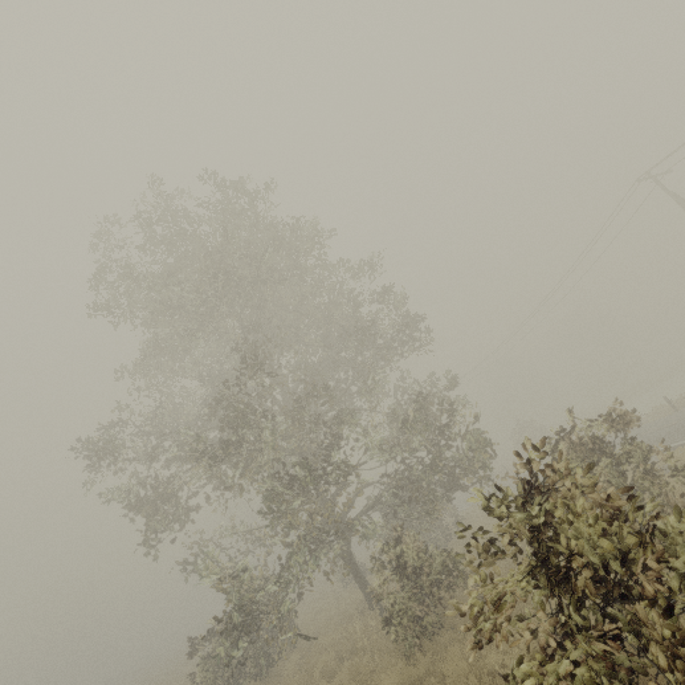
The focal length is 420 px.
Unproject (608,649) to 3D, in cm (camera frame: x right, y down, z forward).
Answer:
(239, 278, 417)

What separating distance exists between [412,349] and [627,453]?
36.7 feet

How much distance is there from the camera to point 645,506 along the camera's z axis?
4.76 metres

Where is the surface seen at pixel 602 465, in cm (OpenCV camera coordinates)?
(546, 260, 950)

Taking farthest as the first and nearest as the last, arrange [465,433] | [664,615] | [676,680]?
[465,433] → [676,680] → [664,615]

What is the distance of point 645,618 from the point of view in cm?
386

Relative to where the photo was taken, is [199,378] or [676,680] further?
[199,378]

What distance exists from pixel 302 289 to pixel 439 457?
979cm

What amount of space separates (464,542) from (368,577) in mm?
6393

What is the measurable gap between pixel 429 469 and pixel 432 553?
150 inches

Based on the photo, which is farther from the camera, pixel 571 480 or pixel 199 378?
pixel 199 378

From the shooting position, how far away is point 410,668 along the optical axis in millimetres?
9315

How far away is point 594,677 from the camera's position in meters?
4.08

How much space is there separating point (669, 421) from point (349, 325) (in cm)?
1643

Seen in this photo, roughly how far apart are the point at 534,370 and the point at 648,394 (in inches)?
1130

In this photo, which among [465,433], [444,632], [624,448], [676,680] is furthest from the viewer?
[465,433]

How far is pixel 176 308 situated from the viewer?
1675 centimetres

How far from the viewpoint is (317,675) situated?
1291 cm

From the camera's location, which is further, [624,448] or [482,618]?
[624,448]
